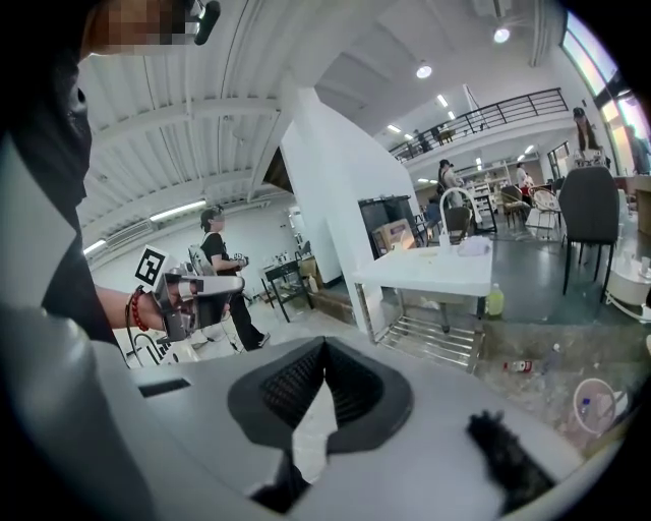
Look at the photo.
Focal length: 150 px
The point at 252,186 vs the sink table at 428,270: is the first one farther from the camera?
yes
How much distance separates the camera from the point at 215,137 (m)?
1.51 meters
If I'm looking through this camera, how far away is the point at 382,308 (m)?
1.45 meters
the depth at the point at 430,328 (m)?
0.98 meters
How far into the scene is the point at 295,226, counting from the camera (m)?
4.71 meters
